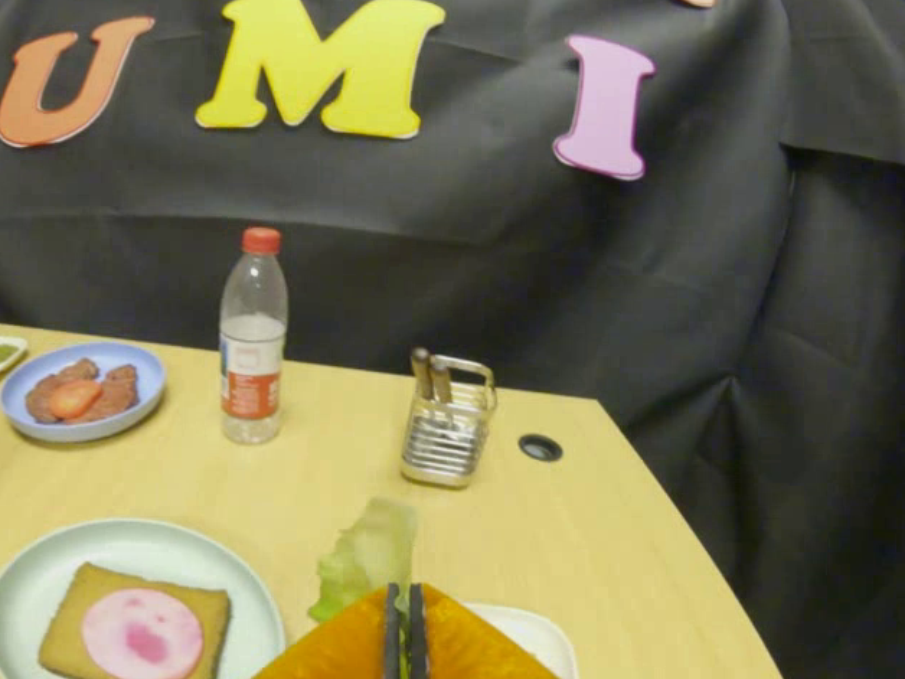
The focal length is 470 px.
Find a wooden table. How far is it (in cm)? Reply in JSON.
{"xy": [644, 583], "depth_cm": 35.5}
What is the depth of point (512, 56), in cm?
55.1
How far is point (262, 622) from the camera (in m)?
0.245
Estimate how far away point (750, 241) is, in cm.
66.2
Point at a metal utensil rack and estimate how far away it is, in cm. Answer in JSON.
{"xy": [447, 425], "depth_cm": 44.9}
